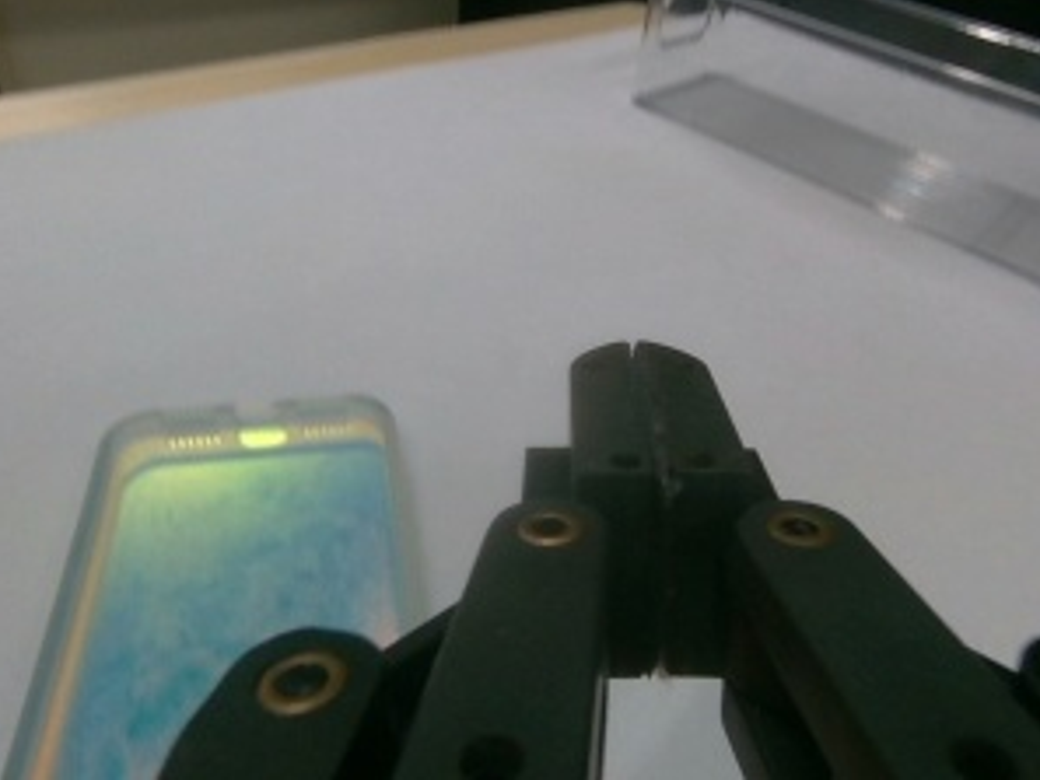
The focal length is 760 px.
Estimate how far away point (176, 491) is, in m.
0.197
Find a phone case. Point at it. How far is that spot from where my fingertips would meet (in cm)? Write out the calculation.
Where the fingertips would meet: pixel (622, 411), depth ≈ 11.4 cm
Phone case: pixel (225, 606), depth ≈ 17.5 cm
Ahead = object depth - fingertip depth = 17.5 - 11.4 = 6.1 cm
Right of the fingertips ≈ -8.6 cm
Down from the fingertips ≈ 4.9 cm
Distance = √(ahead² + right² + down²) = √(6.1² + (-8.6)² + 4.9²) = 11.6 cm
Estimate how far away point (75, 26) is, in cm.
127.2
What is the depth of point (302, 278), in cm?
27.5
